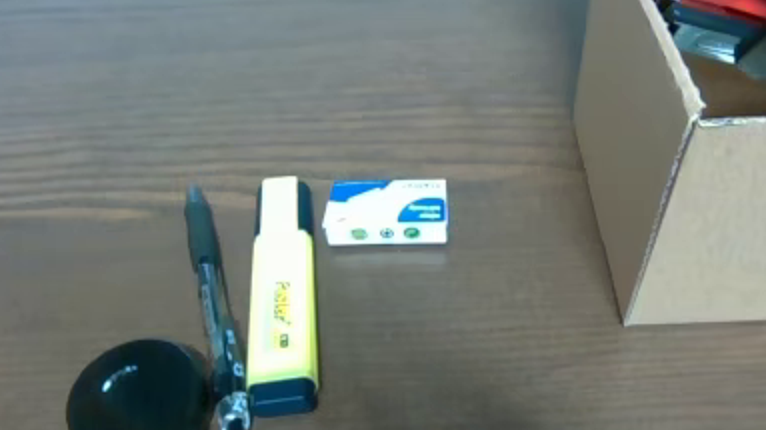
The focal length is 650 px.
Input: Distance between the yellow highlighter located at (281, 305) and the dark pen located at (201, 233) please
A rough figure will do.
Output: Around 6 cm.
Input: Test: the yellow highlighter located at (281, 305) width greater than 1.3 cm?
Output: Yes.
